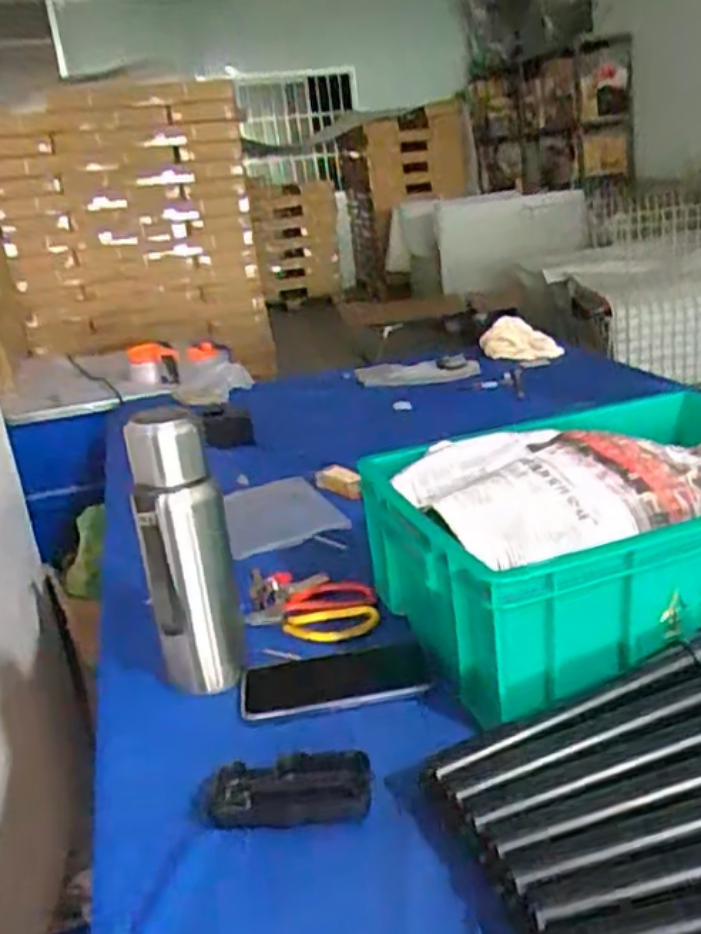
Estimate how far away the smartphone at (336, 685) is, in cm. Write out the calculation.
Opposite edges: (239, 699), (429, 667)
Physical span across the view ≈ 16.4 cm
Apparent span = √((429 − 239)² + (699 − 667)²) = 193 px
Focal length ≈ 840 px
Depth = focal length × physical span ÷ apparent span = 840 × 16.4 ÷ 193 = 71.4 cm
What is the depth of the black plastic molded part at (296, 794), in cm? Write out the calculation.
Opposite edges: (198, 799), (372, 781)
Physical span across the view ≈ 12.4 cm
Apparent span = √((372 − 198)² + (799 − 781)²) = 175 px
Depth = focal length × physical span ÷ apparent span = 840 × 12.4 ÷ 175 = 59.5 cm
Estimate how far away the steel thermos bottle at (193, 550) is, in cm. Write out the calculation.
Opposite edges: (160, 406), (209, 695)
Physical span across the view ≈ 25.4 cm
Apparent span = √((209 − 160)² + (695 − 406)²) = 293 px
Depth = focal length × physical span ÷ apparent span = 840 × 25.4 ÷ 293 = 72.8 cm
